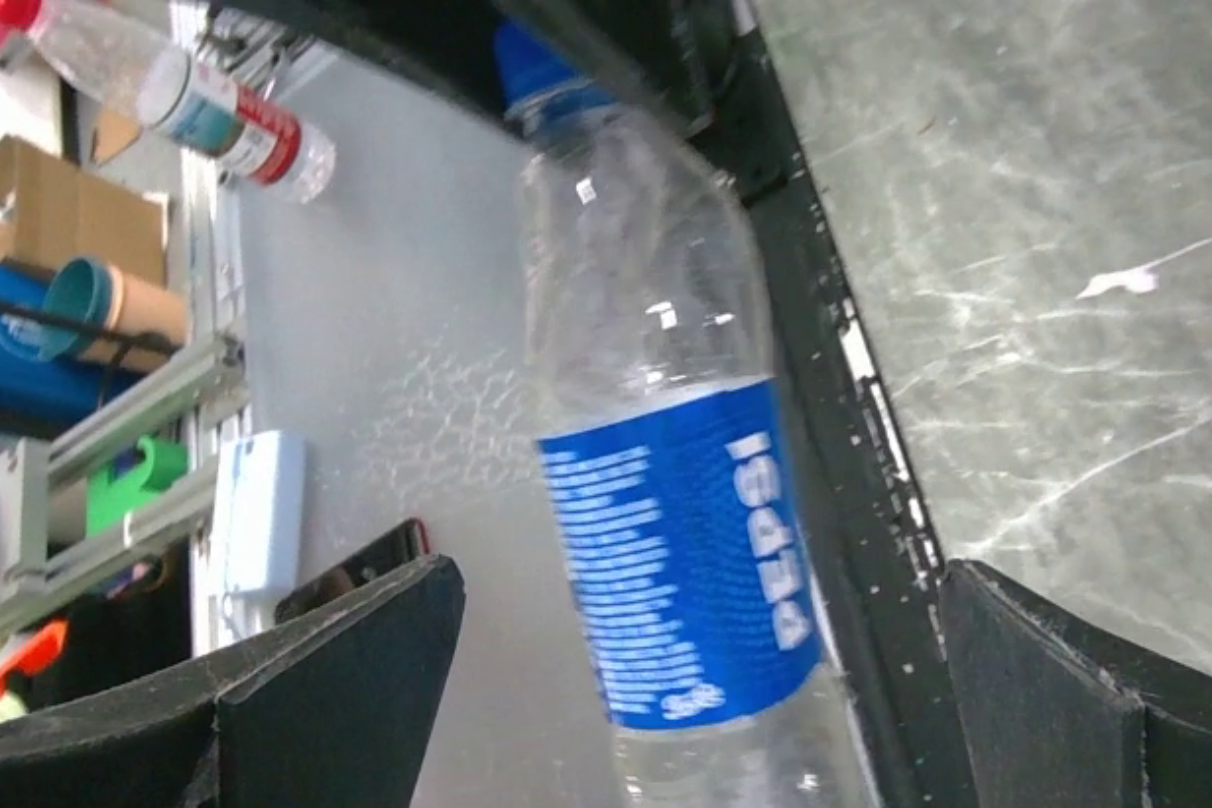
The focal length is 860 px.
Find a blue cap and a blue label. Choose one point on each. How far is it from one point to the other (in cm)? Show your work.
Blue cap: pixel (536, 69), depth ≈ 19.2 cm
Blue label: pixel (667, 482), depth ≈ 19.2 cm
Difference across the image ≈ 9.8 cm
Depth difference = 19.2 − 19.2 = 0.0 cm
Straight-line distance = √(difference across the image² + depth difference²) = √(9.8² + 0.0²) = 9.8 cm
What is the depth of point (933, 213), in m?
0.45
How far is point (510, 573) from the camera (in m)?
0.53
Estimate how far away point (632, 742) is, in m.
0.21
